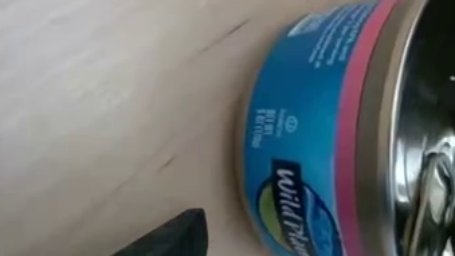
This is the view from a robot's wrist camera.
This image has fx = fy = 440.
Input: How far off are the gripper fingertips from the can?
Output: About 3.1 centimetres.
